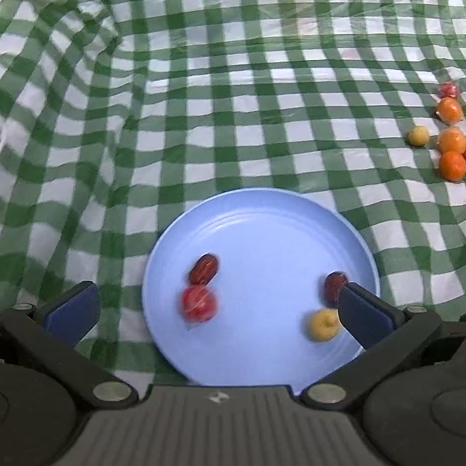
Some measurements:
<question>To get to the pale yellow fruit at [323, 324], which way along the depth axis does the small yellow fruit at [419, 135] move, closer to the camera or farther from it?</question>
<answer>closer</answer>
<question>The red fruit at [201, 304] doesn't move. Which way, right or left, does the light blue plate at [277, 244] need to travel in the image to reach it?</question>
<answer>left</answer>
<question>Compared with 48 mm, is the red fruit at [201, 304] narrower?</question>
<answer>yes</answer>
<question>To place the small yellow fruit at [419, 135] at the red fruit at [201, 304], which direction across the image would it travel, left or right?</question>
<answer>left</answer>
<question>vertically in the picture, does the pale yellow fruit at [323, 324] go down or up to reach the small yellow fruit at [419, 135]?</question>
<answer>up</answer>
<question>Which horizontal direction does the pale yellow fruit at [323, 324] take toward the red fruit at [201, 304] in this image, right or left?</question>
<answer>left</answer>
